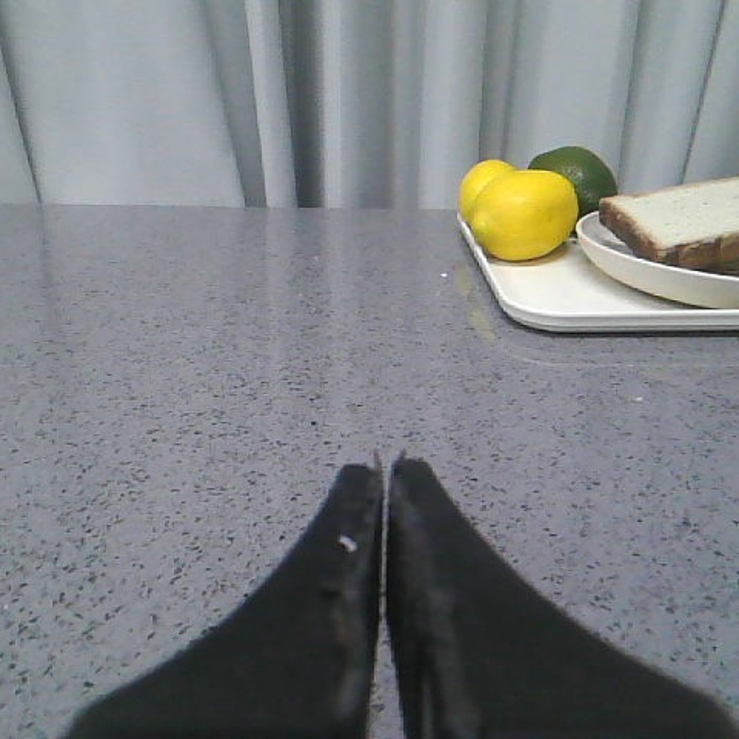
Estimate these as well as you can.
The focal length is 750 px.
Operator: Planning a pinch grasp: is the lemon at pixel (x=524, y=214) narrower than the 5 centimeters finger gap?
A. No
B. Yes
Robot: A
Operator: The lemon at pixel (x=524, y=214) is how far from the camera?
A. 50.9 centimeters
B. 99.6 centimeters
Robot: A
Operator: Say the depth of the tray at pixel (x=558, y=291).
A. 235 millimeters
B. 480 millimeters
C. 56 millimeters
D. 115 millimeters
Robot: B
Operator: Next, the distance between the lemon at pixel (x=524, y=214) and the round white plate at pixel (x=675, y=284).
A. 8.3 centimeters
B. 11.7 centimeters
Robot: B
